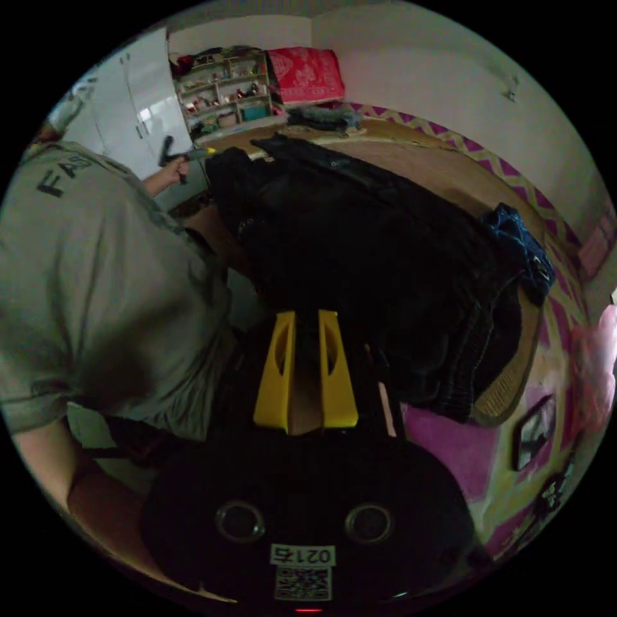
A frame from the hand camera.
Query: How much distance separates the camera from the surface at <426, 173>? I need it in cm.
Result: 50.7 cm.
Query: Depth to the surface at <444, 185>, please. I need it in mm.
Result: 463 mm.
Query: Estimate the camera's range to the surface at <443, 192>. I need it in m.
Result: 0.429 m.
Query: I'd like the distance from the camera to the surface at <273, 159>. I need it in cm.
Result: 55.3 cm.
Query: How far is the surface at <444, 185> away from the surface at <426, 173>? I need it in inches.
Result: 4.0 in.
